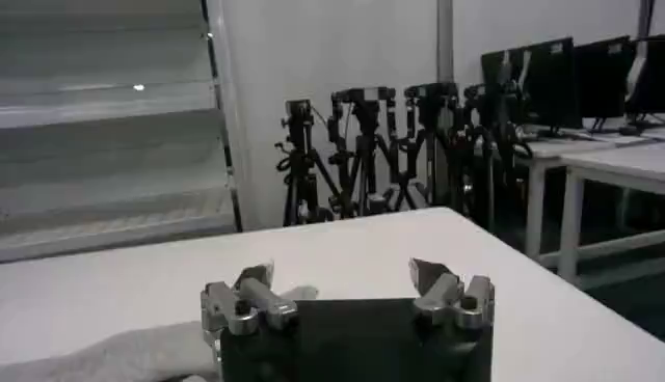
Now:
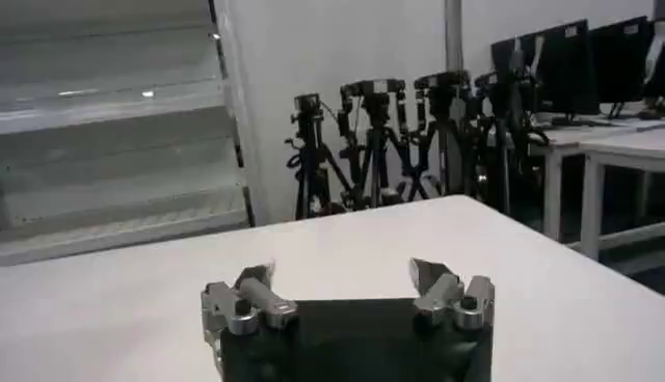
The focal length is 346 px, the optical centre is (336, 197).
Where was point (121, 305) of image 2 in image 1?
[104, 310]
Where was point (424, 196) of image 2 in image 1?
[411, 203]
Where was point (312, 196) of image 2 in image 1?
[300, 200]
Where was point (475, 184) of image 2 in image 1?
[461, 193]
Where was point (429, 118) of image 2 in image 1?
[418, 127]
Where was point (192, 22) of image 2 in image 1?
[185, 21]
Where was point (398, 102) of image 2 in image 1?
[388, 110]
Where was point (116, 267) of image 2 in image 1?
[101, 270]
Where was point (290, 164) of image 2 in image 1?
[279, 167]
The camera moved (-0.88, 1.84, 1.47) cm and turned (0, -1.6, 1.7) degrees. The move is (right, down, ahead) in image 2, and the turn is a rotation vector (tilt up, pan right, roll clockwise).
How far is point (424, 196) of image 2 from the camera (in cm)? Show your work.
Match in image 1: (411, 203)
Lens distortion: small
Without the rotation = (411, 203) rotated by (0, 1.6, -1.7) degrees = (421, 201)
Parallax in y = 201 − 196 = 5 px, too small to triangulate
Estimated depth ≈ 141.0 cm
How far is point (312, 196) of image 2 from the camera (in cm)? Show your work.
Match in image 1: (300, 200)
Lens distortion: small
Without the rotation = (300, 200) rotated by (0, 1.6, -1.7) degrees = (310, 201)
Parallax in y = 201 − 196 = 5 px, too small to triangulate
Estimated depth ≈ 120.4 cm
